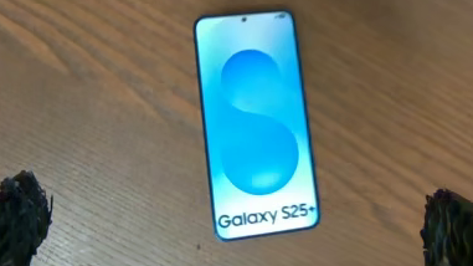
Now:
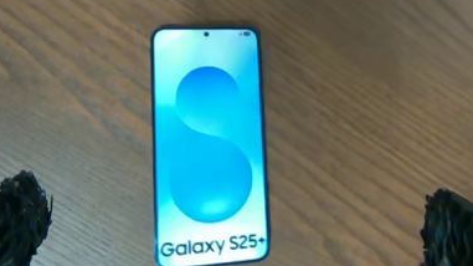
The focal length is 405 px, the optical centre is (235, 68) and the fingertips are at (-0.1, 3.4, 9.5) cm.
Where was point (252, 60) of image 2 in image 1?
[289, 40]
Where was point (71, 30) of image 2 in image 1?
[120, 26]
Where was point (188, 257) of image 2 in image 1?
[244, 228]
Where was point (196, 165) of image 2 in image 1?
[245, 143]
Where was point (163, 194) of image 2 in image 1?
[216, 171]
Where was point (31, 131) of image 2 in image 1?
[93, 120]
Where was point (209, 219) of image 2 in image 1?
[260, 191]
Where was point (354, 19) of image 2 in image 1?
out of view
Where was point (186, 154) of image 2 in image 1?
[234, 133]
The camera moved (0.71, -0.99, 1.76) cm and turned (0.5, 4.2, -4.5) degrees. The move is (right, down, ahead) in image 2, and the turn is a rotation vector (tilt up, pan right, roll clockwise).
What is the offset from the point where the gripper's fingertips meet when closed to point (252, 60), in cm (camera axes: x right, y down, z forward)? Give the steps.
In image 1: (289, 40)
Lens distortion: small
Corrected for the turn = (289, 40) rotated by (-0.5, -4.2, 4.5) degrees = (261, 47)
Parallax in y = 47 - 60 = -13 px
Pixels from centre = 47 - 68 = -21 px
Depth = (focal length · move down - pixels from centre · move ahead) / parallax = (405 · (-0.99) - (-21) · 1.76) / (-13) = (-400.95 - (-36.96)) / (-13) = -363.99 / (-13) = 28.0 cm
Right of the camera = (x - centre x) · depth / focal length = (252 - 235) · 28.0 / 405 = 1.2 cm
Down from the camera = (y - centre y) · depth / focal length = (60 - 68) · 28.0 / 405 = -0.6 cm
From the fingertips = (right, down, depth) - fingertips = (1.2, -0.6, 28.0) - (-0.1, 3.4, 9.5) = (1.3, -4.0, 18.5) cm
Between the fingers? no
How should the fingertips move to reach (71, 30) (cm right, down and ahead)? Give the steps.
In image 1: (120, 26)
Lens distortion: small
Corrected for the turn = (120, 26) rotated by (-0.5, -4.2, 4.5) degrees = (91, 18)
Parallax in x = 91 - 71 = 20 px
Pixels from centre = 91 - 235 = -144 px
Depth = (focal length · move right - pixels from centre · move ahead) / parallax = (405 · 0.71 - (-144) · 1.76) / 20 = (287.55 - (-253.44)) / 20 = 540.99 / 20 = 27.0 cm
Right of the camera = (x - centre x) · depth / focal length = (71 - 235) · 27.0 / 405 = -10.9 cm
Down from the camera = (y - centre y) · depth / focal length = (30 - 68) · 27.0 / 405 = -2.5 cm
From the fingertips = (right, down, depth) - fingertips = (-10.9, -2.5, 27.0) - (-0.1, 3.4, 9.5) = (-10.8, -5.9, 17.5) cm
Between the fingers? no
